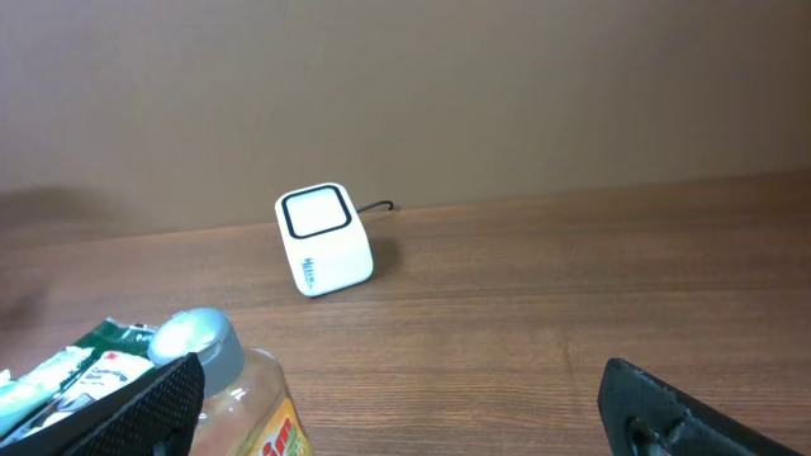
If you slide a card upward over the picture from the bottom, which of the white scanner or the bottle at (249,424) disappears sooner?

The bottle

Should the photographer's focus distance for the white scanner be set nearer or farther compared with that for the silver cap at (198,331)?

Farther

